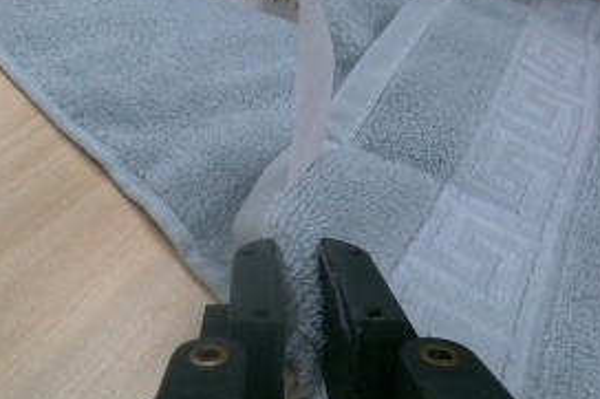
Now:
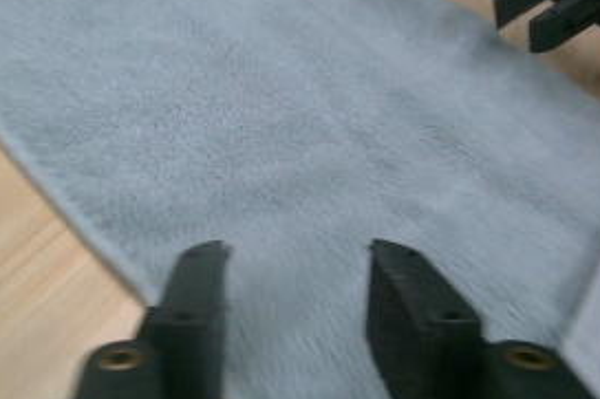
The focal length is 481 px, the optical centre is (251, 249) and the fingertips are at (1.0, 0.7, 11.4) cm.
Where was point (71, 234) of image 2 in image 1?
[48, 121]
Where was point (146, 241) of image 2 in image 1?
[117, 128]
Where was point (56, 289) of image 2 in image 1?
[36, 170]
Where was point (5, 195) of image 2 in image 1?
out of view
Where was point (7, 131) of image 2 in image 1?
out of view
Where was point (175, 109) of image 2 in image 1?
[152, 23]
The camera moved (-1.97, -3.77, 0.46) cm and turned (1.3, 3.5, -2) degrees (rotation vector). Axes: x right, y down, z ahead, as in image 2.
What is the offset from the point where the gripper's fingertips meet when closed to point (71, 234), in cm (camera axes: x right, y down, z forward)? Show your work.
Match in image 1: (48, 121)
Lens distortion: small
With the camera's turn undone = (48, 121) rotated by (-1.3, -3.5, 2) degrees = (18, 122)
Parallax in y = 122 - 234 = -112 px
Pixels from centre = 122 - 249 = -127 px
Depth = (focal length × move down - pixels from centre × move ahead) / parallax = (481 × (-3.77) - (-127) × 0.46) / (-112) = (-1813.37 - (-58.42)) / (-112) = -1754.95 / (-112) = 15.7 cm
Right of the camera = (x - centre x) × depth / focal length = (71 - 251) × 15.7 / 481 = -5.9 cm
Down from the camera = (y - centre y) × depth / focal length = (234 - 249) × 15.7 / 481 = -0.5 cm
Offset = (right, down, depth) - fingertips = (-5.9, -0.5, 15.7) - (1.0, 0.7, 11.4) = (-6.9, -1.2, 4.3) cm
Is that point where the fingertips would close? no
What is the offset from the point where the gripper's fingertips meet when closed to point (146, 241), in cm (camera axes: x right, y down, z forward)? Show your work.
Match in image 1: (117, 128)
Lens distortion: small
With the camera's turn undone = (117, 128) rotated by (-1.3, -3.5, 2) degrees = (90, 132)
Parallax in y = 132 - 241 = -109 px
Pixels from centre = 132 - 249 = -117 px
Depth = (focal length × move down - pixels from centre × move ahead) / parallax = (481 × (-3.77) - (-117) × 0.46) / (-109) = (-1813.37 - (-53.82)) / (-109) = -1759.55 / (-109) = 16.1 cm
Right of the camera = (x - centre x) × depth / focal length = (146 - 251) × 16.1 / 481 = -3.5 cm
Down from the camera = (y - centre y) × depth / focal length = (241 - 249) × 16.1 / 481 = -0.3 cm
Offset = (right, down, depth) - fingertips = (-3.5, -0.3, 16.1) - (1.0, 0.7, 11.4) = (-4.5, -1.0, 4.7) cm
Is that point where the fingertips would close? no
